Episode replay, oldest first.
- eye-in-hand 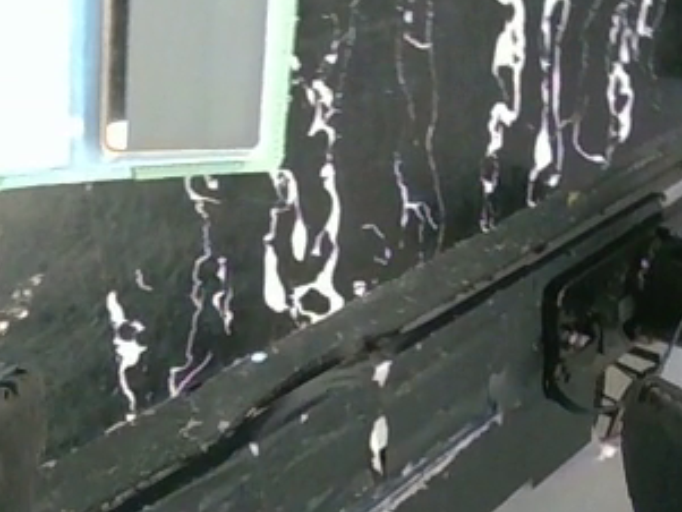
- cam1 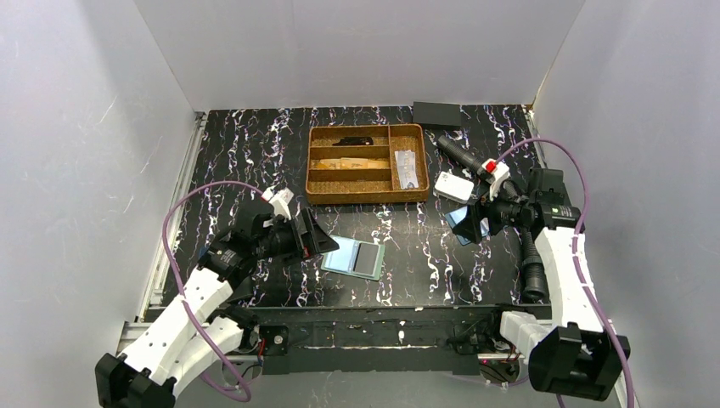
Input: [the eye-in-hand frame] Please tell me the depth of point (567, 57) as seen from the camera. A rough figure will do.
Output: 47 centimetres or so.
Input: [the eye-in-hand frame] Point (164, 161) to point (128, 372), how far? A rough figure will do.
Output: Around 7 centimetres, point to point.
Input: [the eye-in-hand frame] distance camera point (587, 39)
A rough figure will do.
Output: 48 centimetres, roughly.
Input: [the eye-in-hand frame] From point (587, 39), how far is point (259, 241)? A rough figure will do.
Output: Close to 23 centimetres.
